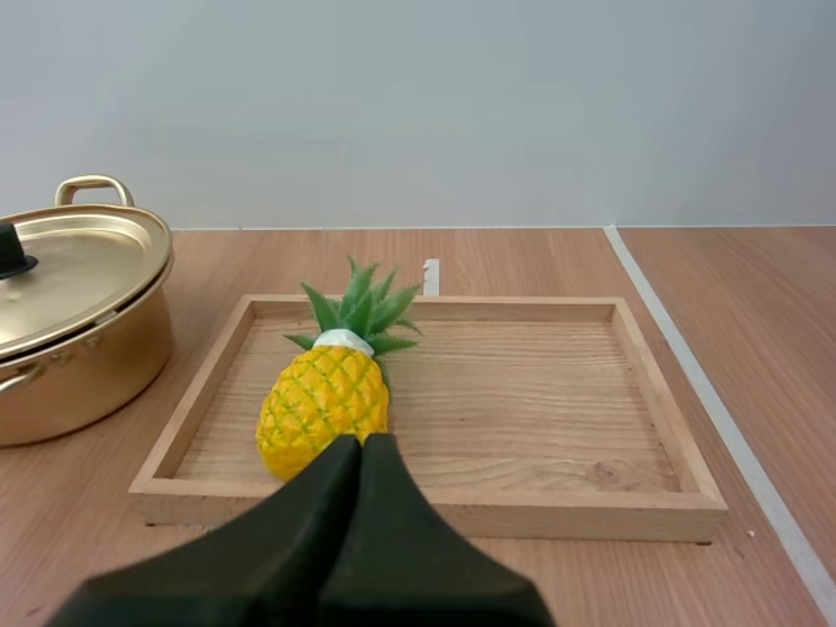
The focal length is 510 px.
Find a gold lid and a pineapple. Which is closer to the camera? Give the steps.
Gold lid: at (99, 254), depth ~ 30.4 cm
Pineapple: at (329, 395), depth ~ 21.2 cm
Comparison: 21.2 < 30.4
Closer to the camera: pineapple
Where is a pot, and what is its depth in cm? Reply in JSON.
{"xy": [85, 325], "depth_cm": 24.7}
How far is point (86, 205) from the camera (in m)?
0.35
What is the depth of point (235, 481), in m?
0.24
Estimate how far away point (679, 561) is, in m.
0.22
